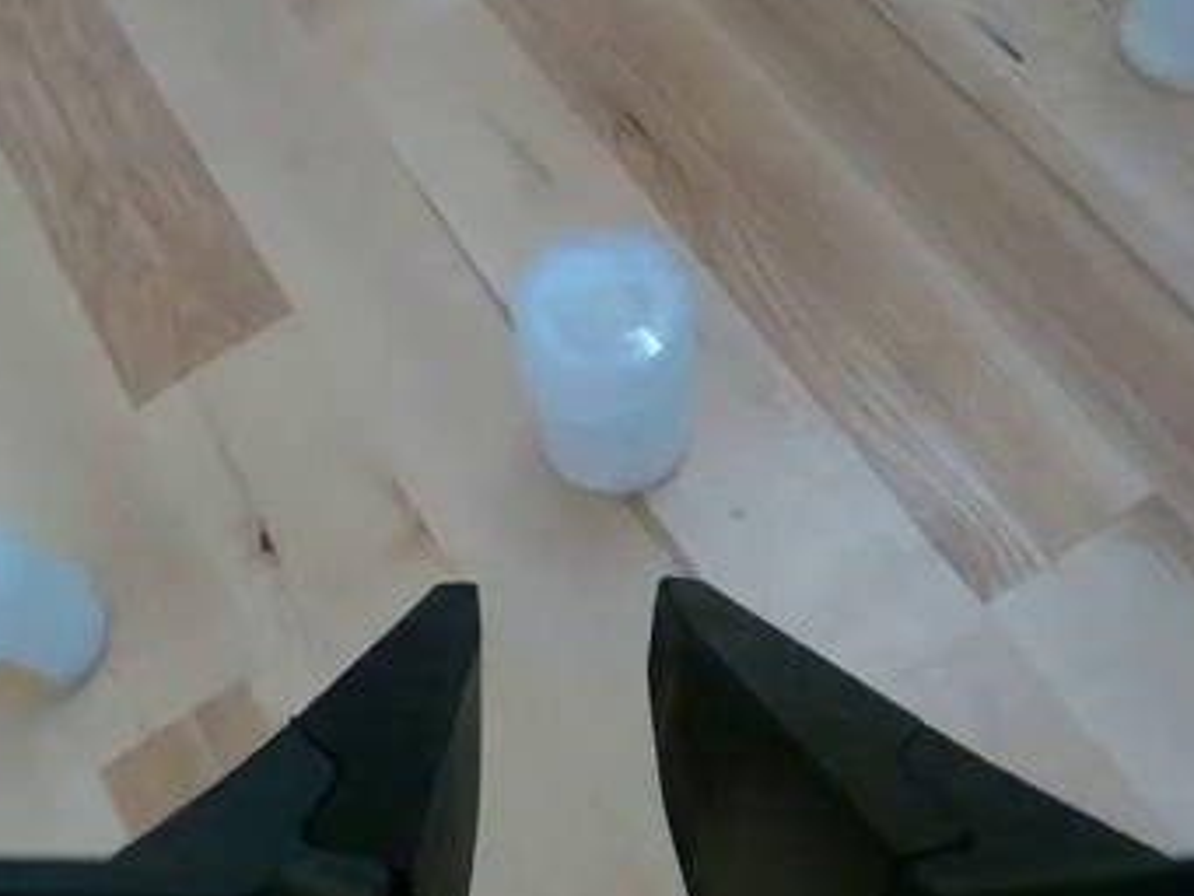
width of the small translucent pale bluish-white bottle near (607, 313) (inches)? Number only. 1.3
